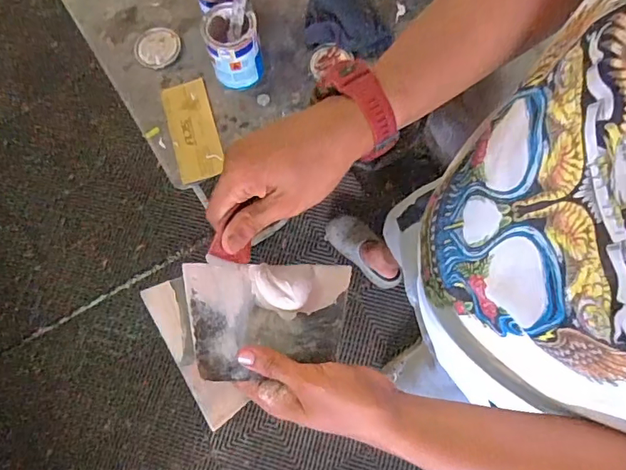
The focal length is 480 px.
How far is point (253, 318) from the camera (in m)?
0.393
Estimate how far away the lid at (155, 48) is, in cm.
106.0
